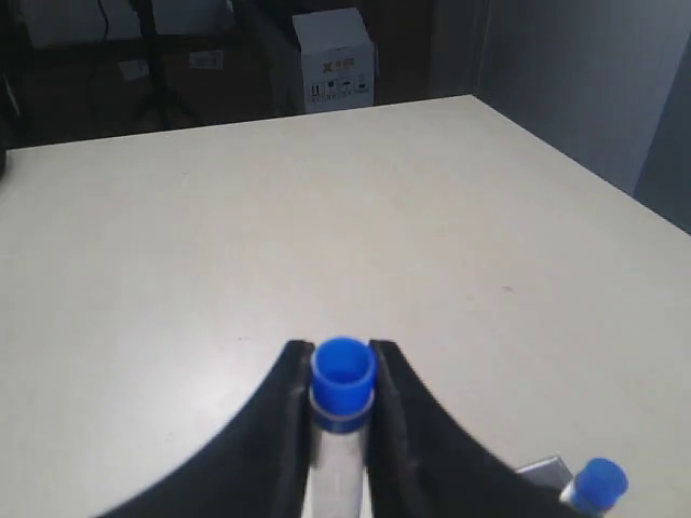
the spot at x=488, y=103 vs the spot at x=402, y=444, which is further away The spot at x=488, y=103
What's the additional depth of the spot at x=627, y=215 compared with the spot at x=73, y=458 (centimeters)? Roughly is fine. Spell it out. Twenty-two centimetres
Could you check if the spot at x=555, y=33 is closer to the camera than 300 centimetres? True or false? True
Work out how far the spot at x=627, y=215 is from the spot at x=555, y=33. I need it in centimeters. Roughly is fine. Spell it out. Seventy-four centimetres
